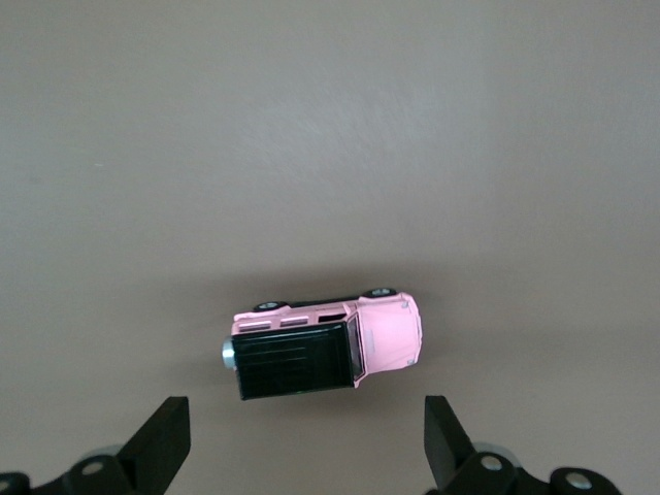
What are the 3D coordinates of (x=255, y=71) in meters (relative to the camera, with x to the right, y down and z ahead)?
(-0.053, -0.122, 0.270)

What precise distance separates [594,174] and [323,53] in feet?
0.68

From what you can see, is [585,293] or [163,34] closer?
[163,34]

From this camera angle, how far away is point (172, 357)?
0.961ft

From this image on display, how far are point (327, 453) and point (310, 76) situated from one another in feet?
0.90

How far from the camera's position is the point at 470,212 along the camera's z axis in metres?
0.28

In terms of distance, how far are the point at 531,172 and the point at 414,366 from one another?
16.2 cm

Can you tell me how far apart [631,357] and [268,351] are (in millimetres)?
267

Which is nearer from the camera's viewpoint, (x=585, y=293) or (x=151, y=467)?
(x=151, y=467)

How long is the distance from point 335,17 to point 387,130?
82 mm

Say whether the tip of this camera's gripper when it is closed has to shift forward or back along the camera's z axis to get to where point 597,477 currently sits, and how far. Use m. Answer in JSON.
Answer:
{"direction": "back", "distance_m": 0.070}

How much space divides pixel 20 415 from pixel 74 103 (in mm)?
232

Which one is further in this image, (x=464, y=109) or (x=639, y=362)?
(x=639, y=362)

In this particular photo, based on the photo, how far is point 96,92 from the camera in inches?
10.65

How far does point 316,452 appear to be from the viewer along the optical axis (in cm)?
30.3

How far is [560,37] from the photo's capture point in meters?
0.27

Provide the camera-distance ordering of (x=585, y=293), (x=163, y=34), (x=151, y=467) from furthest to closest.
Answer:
(x=585, y=293)
(x=163, y=34)
(x=151, y=467)

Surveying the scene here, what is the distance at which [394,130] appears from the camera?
0.902 feet

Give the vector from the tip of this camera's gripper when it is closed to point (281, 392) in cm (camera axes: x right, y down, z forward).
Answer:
(-2.2, 2.5, 8.3)

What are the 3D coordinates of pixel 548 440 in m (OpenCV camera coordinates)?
(0.164, 0.144, 0.303)

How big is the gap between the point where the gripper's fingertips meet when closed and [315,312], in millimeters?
101

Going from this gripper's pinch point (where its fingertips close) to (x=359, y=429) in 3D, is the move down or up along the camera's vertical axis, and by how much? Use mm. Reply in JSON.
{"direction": "down", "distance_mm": 72}

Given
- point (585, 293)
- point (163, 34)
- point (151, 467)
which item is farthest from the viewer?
point (585, 293)

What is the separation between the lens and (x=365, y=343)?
0.26 metres

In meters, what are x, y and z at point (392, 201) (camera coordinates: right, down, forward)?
(0.042, -0.035, 0.281)

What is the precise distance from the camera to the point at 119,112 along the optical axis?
27.2 cm

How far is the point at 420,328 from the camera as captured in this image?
10.63 inches
